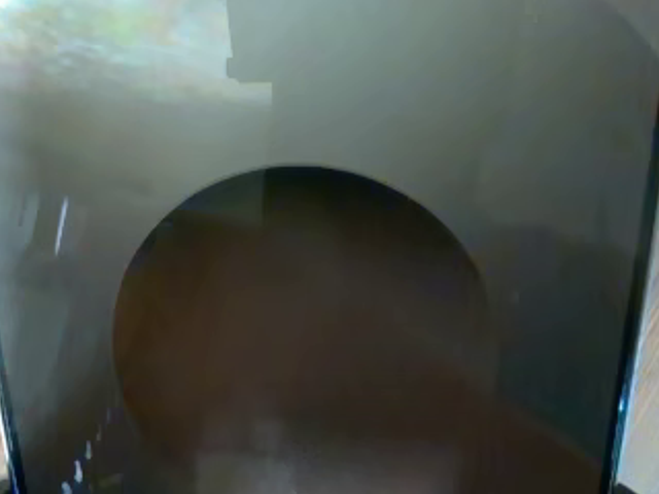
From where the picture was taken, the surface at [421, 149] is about 0.079m away.
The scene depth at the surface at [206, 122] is 0.078m.
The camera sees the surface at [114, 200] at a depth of 0.079m.
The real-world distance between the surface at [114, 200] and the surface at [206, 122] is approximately 0.014m.
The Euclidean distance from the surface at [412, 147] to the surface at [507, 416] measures 0.036m.
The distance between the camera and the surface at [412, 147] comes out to 0.079m.
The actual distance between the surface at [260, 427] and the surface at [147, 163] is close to 0.035m.
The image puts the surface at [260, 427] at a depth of 0.084m.
